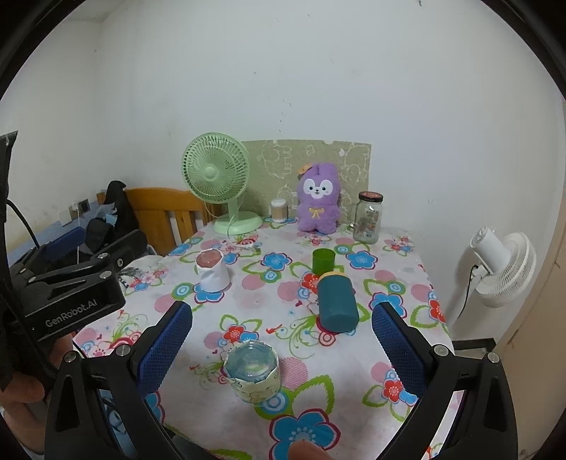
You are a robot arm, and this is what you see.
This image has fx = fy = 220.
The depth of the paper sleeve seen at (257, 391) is 207 mm.
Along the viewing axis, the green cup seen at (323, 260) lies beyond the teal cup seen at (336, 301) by 127 mm.
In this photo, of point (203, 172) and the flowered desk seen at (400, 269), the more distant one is point (203, 172).
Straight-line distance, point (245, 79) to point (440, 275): 1037 mm.
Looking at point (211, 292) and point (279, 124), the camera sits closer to point (211, 292).
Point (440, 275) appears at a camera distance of 701 mm.
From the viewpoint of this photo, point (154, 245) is 1027 mm away.
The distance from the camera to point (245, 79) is 590 mm.
